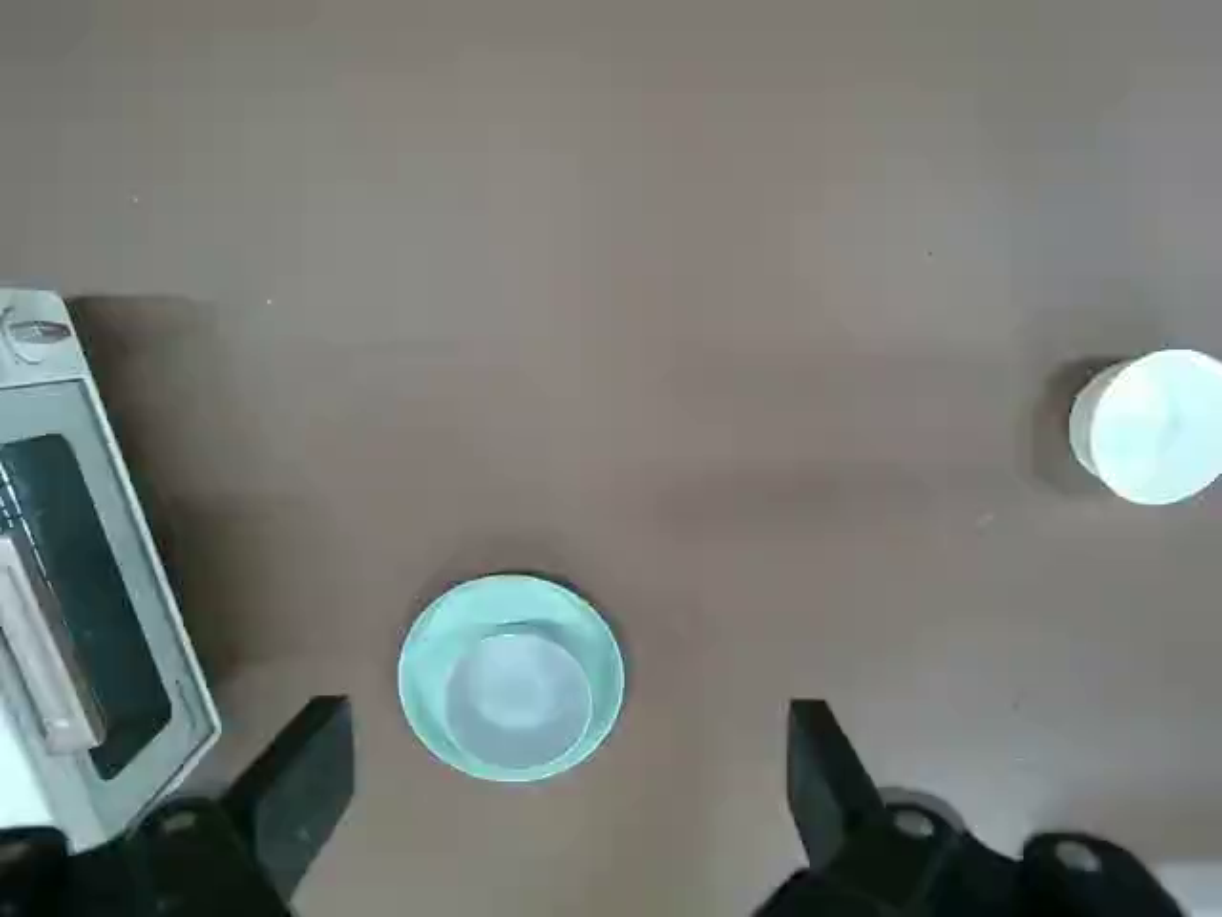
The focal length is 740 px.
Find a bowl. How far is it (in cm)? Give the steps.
Position in the image: (1154, 425)
Edges: (1145, 354), (1145, 505)
Size in the image = 505 - 354 = 151 px
Physical size ~ 11.9 cm
Depth = focal length * physical size / size in the image = 740 * 11.9 / 151 = 58.3 cm
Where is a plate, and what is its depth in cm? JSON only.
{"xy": [430, 667], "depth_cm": 61.3}
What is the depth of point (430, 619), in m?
0.604
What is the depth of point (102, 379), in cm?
57.1
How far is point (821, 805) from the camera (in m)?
0.115
